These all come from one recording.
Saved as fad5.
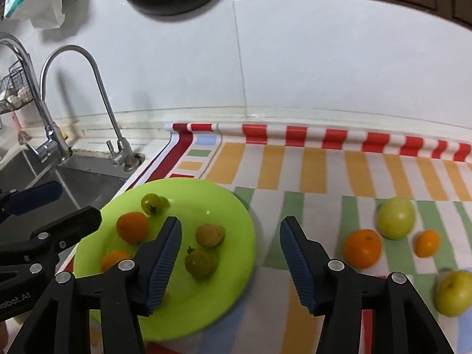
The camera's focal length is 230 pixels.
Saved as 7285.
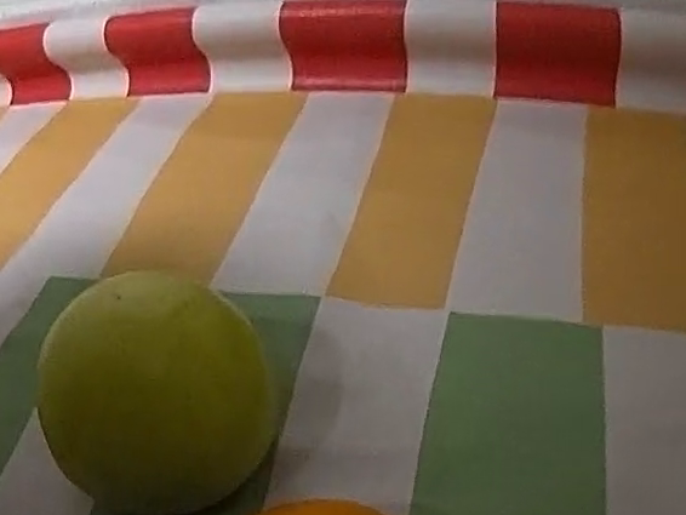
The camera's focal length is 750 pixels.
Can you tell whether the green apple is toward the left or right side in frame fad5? right
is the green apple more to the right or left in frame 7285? left
